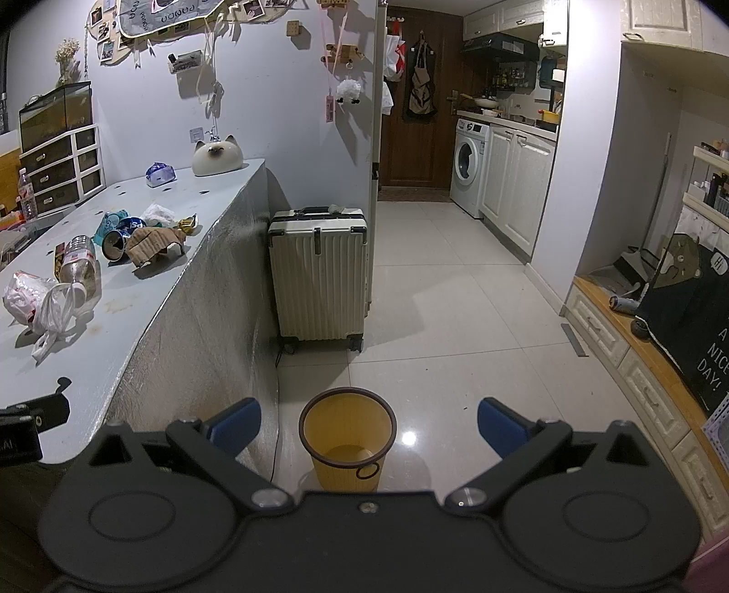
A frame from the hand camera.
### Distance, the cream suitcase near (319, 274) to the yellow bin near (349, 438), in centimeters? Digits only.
57.4

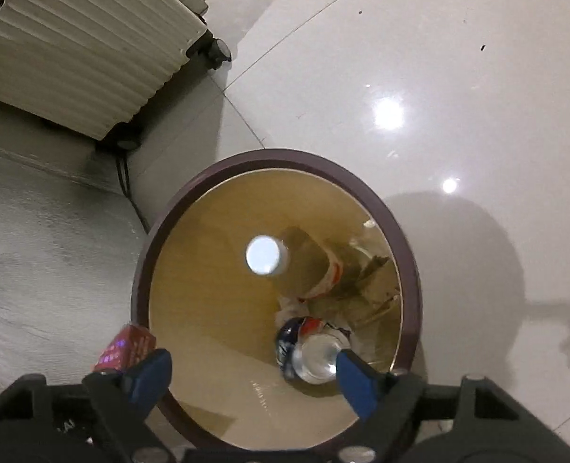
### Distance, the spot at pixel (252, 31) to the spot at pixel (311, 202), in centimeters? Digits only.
55.3

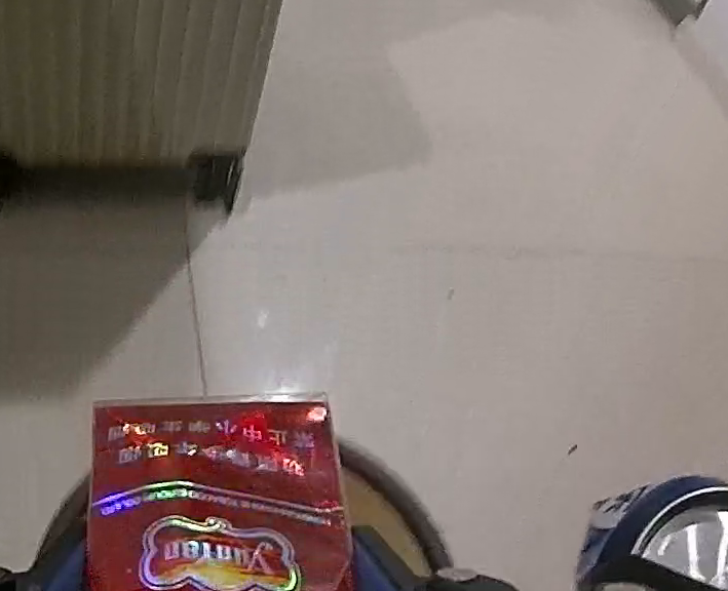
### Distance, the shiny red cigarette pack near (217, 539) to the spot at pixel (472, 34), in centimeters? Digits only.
135.6

